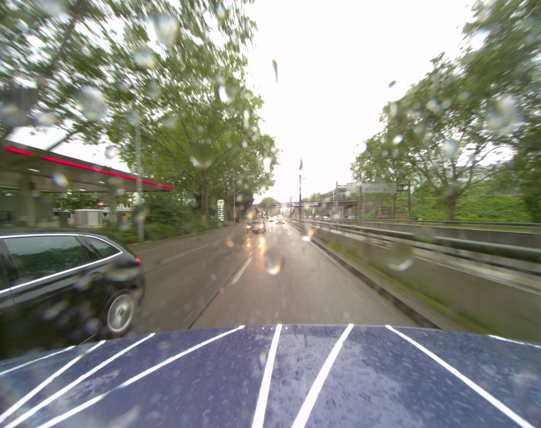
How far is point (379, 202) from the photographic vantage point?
49.6 metres

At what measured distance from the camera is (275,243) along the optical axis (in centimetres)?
1319

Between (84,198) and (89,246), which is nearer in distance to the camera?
(89,246)

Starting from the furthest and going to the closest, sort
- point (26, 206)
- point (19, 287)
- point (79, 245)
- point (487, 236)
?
point (26, 206)
point (487, 236)
point (79, 245)
point (19, 287)

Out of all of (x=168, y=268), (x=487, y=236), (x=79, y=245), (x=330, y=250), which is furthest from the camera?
(x=487, y=236)

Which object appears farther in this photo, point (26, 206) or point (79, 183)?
point (79, 183)

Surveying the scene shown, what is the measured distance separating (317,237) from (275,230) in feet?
35.6

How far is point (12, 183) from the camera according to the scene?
21.5 m

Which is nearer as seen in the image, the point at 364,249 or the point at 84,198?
the point at 364,249

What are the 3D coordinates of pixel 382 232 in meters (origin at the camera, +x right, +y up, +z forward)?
(11.34, -1.92, 20.67)

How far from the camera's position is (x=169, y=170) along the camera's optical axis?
37.0m

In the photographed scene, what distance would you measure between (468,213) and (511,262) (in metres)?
46.7

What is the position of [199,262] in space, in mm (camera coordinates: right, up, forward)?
(-2801, -1916, 8528)

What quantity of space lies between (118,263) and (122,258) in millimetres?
189

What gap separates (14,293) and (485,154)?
1636 inches

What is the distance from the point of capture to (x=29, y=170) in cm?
1549

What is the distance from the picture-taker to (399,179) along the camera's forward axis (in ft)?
128

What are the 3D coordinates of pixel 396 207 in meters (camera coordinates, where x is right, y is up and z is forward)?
(26.84, 1.25, 43.76)

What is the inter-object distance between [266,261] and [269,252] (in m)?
1.99

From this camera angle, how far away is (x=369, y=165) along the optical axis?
107 feet

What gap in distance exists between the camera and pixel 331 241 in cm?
979

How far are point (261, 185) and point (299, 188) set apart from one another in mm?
22853

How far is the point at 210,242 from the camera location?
1415 cm
